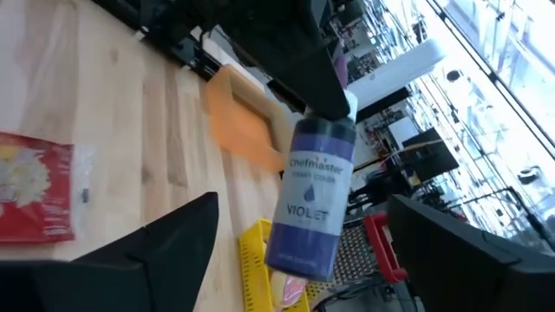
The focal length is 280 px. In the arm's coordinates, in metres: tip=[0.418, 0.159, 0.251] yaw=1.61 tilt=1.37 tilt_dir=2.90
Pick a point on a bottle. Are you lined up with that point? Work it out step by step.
Bottle: pixel (314, 204)
Going straight down, the gripper lands: below the image
Offset right in the image ~ 0.019 m
Offset up in the image ~ 0.017 m
Image right, in the arm's axes = (cos(yaw), sin(yaw)) = (cos(1.61), sin(1.61)) = (-0.039, 0.999)
Image up, in the arm's axes = (-sin(yaw), cos(yaw)) = (-0.999, -0.039)
Move = offset right * image right + offset up * image up = 0.019 * (-0.039, 0.999) + 0.017 * (-0.999, -0.039) = (-0.018, 0.018) m
Target = tip + move = (0.418, 0.159) + (-0.018, 0.018) = (0.400, 0.177) m
Distance to move = sqrt((-0.018)**2 + 0.018**2) = 0.025 m
Lined up (within 0.02 m)? 0.025 >= 0.02, so no
